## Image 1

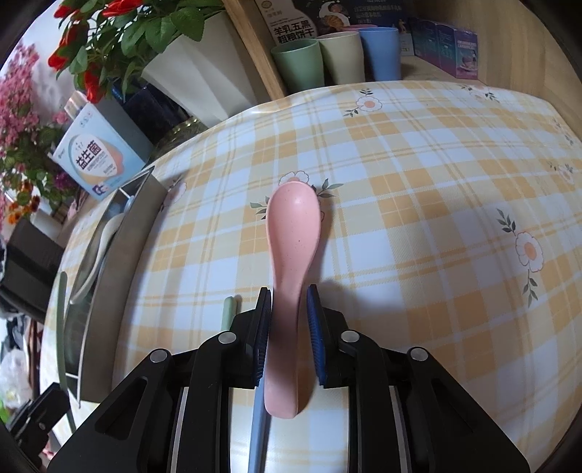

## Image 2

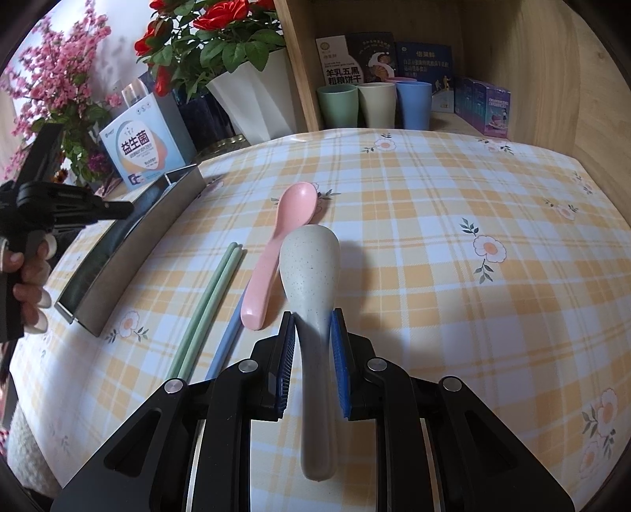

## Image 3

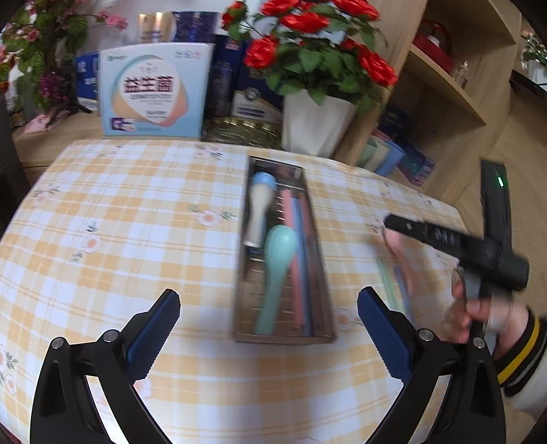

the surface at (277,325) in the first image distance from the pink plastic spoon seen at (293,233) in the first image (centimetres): 6
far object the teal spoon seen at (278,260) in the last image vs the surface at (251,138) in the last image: surface at (251,138) in the last image
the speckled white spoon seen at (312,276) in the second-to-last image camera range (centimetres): 13
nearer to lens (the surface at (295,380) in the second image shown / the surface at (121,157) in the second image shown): surface at (295,380) in the second image shown
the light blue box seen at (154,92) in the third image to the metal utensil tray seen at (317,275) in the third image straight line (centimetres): 49
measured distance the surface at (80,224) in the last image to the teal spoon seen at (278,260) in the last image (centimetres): 28
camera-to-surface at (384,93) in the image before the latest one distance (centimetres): 33
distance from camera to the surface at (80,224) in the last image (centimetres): 22
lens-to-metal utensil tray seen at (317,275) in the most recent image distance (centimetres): 24
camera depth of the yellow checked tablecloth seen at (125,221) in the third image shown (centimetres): 25
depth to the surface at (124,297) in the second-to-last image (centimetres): 21
